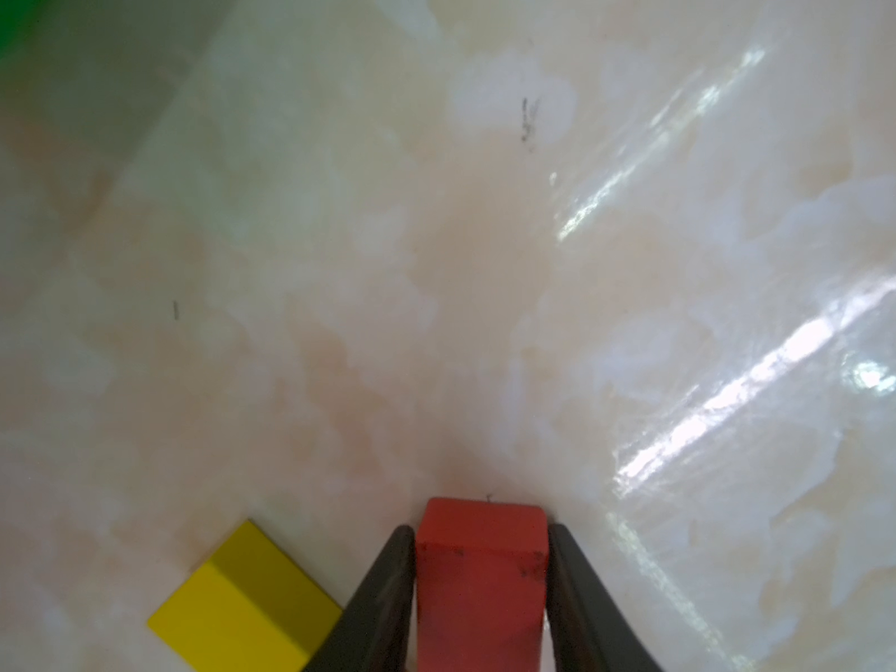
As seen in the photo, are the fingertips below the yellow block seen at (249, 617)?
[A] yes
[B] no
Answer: B
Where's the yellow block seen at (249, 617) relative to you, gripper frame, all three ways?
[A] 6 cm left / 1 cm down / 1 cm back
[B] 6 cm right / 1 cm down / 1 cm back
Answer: A
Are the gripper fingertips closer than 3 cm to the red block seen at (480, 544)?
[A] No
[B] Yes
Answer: B
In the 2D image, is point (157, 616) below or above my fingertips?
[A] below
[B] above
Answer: A
